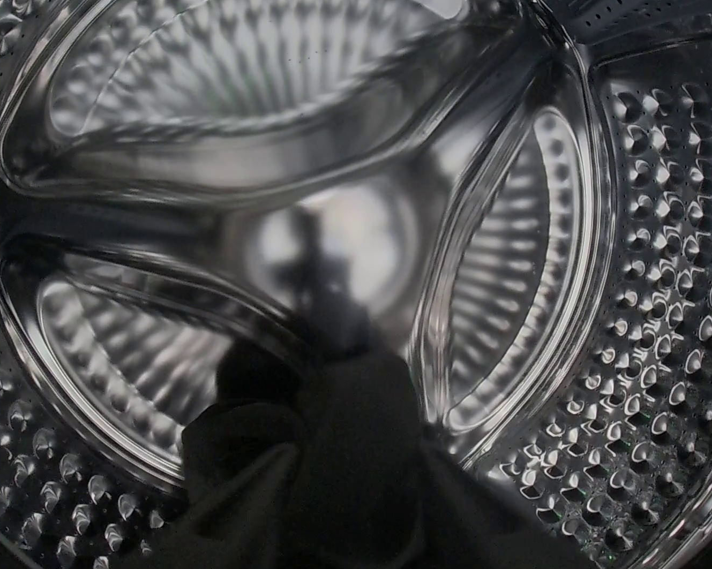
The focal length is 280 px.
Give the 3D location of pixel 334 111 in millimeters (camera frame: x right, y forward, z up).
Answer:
(-11, 126, 86)

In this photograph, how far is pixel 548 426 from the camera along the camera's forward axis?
0.206 m

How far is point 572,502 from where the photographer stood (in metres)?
0.151

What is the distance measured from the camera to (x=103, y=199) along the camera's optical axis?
4.47 inches

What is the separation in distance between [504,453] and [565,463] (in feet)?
0.192

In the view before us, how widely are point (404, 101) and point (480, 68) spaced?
65 mm

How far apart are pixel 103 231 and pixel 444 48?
0.713 feet

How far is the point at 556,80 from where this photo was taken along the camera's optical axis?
0.521 feet

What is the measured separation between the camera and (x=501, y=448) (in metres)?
0.224

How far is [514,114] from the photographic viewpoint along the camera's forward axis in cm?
15.6

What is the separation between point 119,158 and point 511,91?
0.788ft

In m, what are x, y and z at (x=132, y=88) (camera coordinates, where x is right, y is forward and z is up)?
(-0.121, 0.107, 0.109)

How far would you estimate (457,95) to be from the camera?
0.449 ft

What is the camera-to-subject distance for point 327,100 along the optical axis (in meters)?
0.124

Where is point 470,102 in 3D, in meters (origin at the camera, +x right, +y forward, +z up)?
(0.067, 0.140, 0.107)

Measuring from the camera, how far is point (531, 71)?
0.153 metres
